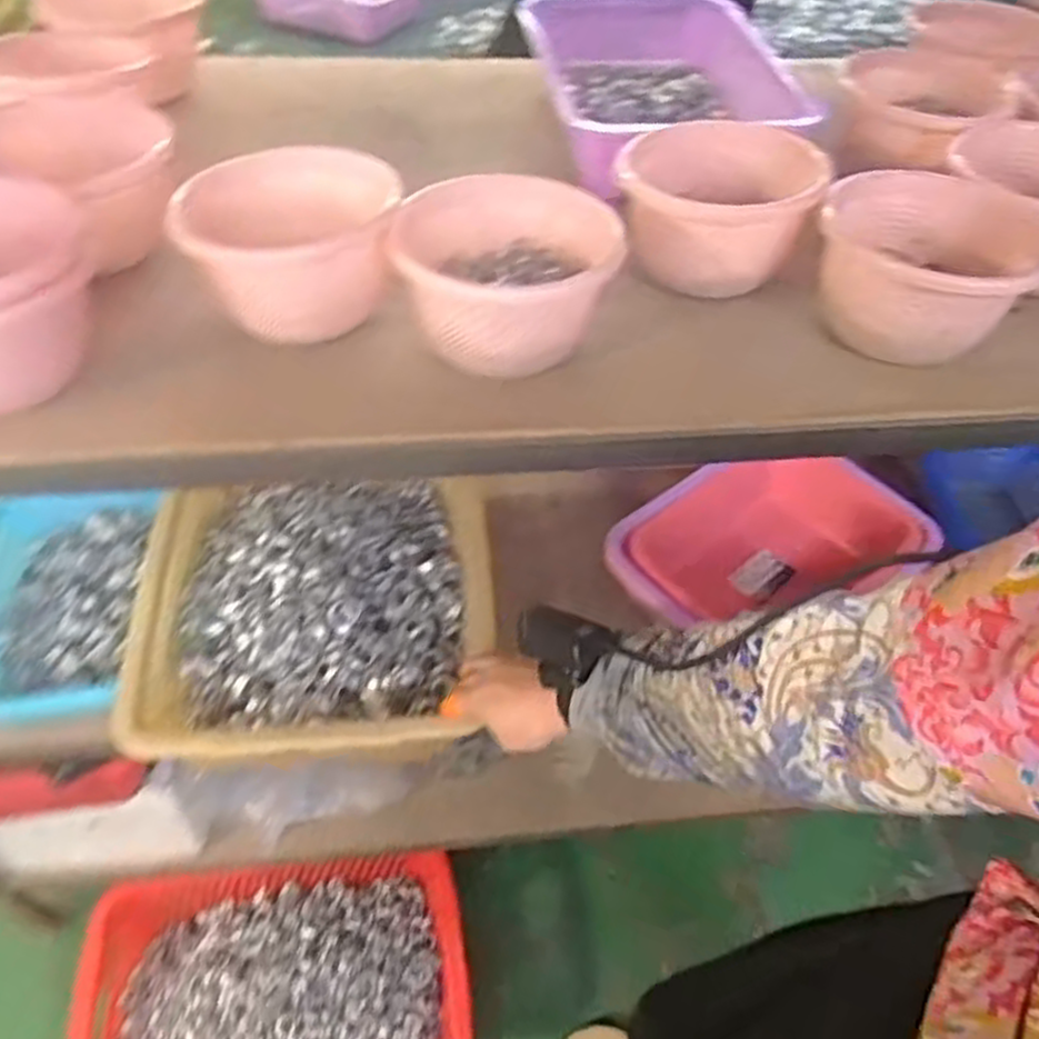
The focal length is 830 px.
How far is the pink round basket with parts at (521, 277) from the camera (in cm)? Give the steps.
Endpoints: (388, 255), (627, 255)
True size ≈ 16.0 cm
Size in pixels = 627 - 388 = 239 px
Distance from the camera = focal length × true size / size in pixels = 830 × 16.0 / 239 = 55.6 cm
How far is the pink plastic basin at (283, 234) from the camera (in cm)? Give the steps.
Endpoints: (168, 204), (400, 204)
True size ≈ 16.1 cm
Size in pixels = 400 - 168 = 232 px
Distance from the camera = focal length × true size / size in pixels = 830 × 16.1 / 232 = 57.6 cm
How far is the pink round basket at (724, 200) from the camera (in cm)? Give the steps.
Endpoints: (614, 176), (833, 176)
True size ≈ 16.5 cm
Size in pixels = 833 - 614 = 219 px
Distance from the camera = focal length × true size / size in pixels = 830 × 16.5 / 219 = 62.5 cm
